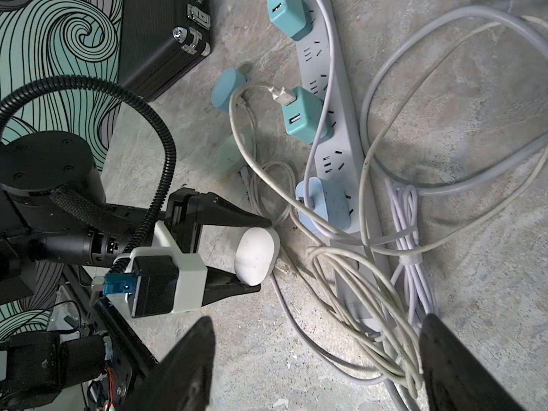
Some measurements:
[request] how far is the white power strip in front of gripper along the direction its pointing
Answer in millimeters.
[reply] 196
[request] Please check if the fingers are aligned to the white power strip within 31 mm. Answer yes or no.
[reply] no
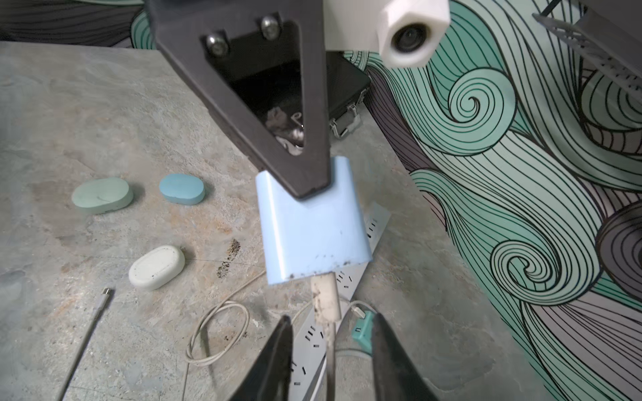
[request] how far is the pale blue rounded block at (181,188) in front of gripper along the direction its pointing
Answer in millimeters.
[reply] 260
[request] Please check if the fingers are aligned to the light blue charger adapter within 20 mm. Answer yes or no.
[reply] no
